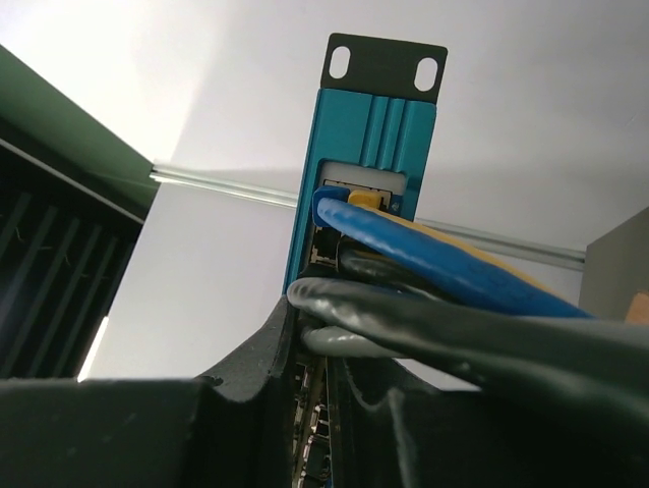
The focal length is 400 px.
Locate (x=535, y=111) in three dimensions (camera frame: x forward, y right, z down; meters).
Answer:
(0.409, 0.218, -0.137)

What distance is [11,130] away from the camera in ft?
5.046

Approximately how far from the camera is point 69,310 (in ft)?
7.908

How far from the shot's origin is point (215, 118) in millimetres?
622

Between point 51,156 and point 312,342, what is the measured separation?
76.10 inches

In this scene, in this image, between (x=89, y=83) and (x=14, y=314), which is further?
(x=14, y=314)

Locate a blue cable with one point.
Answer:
(447, 259)

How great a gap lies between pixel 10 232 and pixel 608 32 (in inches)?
96.05

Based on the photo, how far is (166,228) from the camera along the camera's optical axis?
0.923 metres

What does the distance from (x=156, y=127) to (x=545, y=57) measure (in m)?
0.631

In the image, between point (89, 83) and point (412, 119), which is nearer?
point (412, 119)

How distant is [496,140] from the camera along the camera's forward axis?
47.3 centimetres

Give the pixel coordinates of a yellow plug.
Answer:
[364, 199]

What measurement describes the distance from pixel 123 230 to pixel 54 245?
360 mm

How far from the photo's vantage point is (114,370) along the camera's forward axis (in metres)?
0.873

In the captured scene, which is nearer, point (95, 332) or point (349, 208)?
point (349, 208)

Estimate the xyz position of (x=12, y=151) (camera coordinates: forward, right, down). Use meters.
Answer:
(1.608, -1.271, -0.377)

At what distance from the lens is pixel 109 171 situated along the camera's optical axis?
165.6 cm

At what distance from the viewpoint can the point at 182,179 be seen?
0.907 metres
